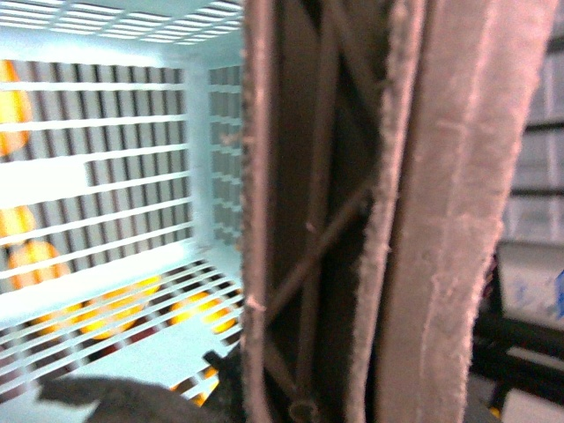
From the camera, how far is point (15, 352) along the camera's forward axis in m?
0.258

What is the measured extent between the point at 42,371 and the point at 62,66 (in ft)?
0.730

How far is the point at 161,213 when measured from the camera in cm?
34.5

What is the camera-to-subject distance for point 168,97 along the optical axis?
32.0 centimetres

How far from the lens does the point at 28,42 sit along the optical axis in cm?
24.1

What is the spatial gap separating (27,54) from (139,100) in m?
0.083

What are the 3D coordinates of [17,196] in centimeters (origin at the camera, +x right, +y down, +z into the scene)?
(-20.0, -1.6, 26.4)

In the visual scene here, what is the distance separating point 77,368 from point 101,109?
0.659ft

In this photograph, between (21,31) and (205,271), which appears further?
(205,271)

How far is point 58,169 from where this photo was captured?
10.90 inches

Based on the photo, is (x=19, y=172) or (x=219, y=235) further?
(x=219, y=235)

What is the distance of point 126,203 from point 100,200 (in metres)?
0.022

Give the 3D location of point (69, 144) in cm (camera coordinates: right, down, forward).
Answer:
(-17.0, -5.7, 27.8)

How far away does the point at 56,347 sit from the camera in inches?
10.40

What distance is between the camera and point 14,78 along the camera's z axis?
0.245 m

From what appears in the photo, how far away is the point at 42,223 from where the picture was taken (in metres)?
0.279

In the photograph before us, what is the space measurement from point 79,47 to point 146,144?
3.49 inches

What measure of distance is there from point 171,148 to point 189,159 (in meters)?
0.021

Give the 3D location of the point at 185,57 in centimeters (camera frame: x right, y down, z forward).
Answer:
(-8.5, -14.0, 30.9)

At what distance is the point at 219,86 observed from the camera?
32.5 cm
